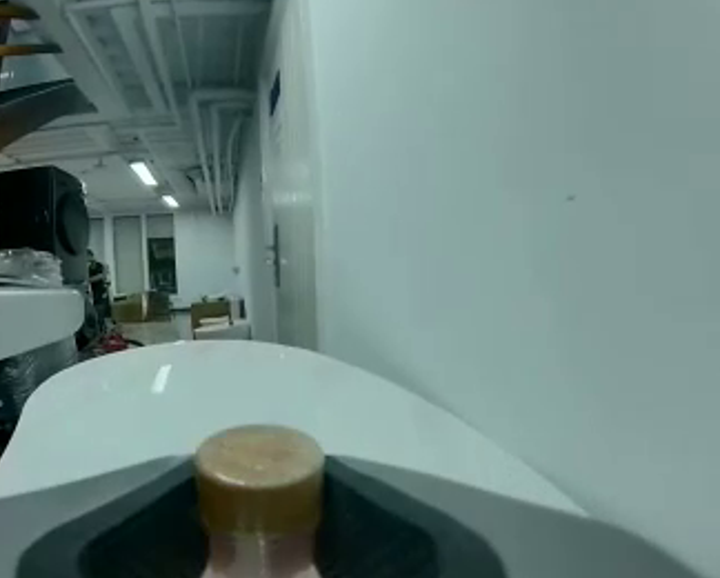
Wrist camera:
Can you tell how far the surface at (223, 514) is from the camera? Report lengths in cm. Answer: ~7.0 centimeters
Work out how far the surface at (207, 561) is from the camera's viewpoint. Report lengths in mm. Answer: ~75 millimeters
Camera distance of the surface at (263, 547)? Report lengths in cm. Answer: ~7.4 centimeters
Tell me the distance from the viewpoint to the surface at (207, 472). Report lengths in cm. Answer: ~7.1 centimeters
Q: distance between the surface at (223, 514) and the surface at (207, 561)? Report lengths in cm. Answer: ~2.4 centimeters
